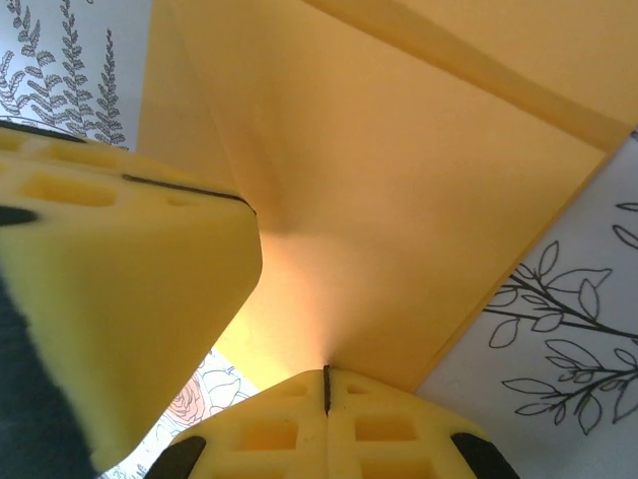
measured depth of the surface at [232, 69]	8.3 cm
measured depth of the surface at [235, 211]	6.5 cm
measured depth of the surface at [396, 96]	6.5 cm
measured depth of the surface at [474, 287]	6.7 cm
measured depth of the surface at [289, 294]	9.3 cm
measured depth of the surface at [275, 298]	9.6 cm
